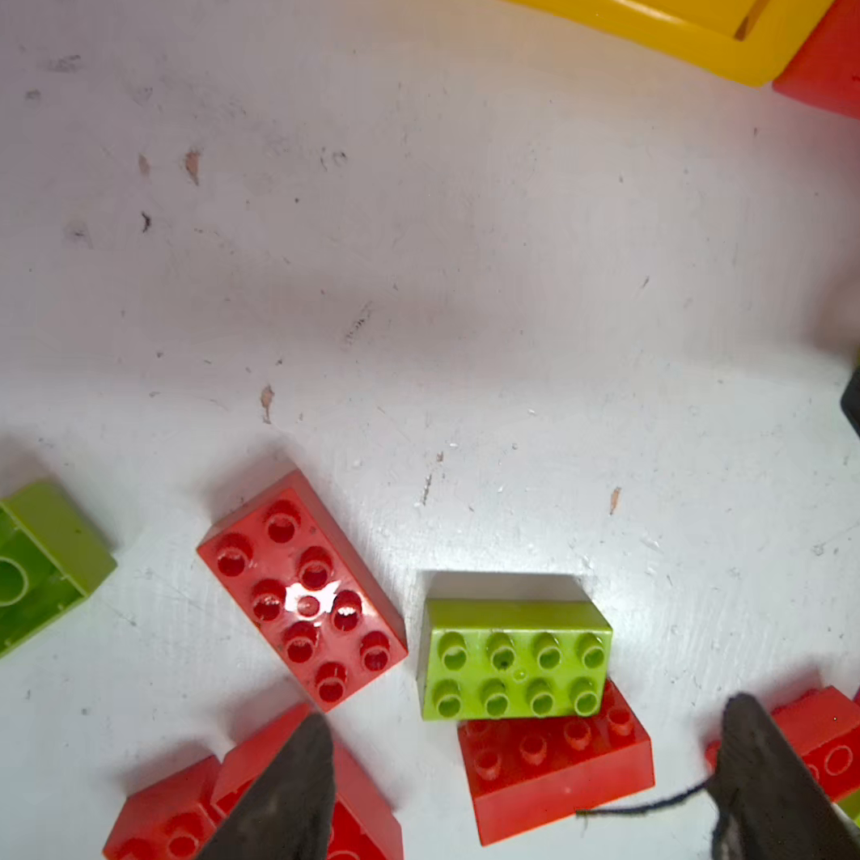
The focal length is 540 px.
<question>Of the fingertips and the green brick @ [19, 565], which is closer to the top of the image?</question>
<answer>the green brick @ [19, 565]</answer>
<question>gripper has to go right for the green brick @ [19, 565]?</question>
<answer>no</answer>
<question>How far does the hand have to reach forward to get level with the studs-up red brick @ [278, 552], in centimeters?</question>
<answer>about 7 centimeters</answer>
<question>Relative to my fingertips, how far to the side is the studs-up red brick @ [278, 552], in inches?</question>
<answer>left by 2 inches</answer>
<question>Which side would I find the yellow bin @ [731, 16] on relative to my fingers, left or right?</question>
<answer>right</answer>
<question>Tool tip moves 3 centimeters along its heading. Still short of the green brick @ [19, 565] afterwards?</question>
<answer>yes</answer>
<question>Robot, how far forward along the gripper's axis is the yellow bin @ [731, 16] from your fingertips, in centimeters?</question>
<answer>about 10 centimeters</answer>
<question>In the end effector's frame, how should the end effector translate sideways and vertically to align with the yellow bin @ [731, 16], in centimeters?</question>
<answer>right by 7 centimeters; up by 12 centimeters</answer>
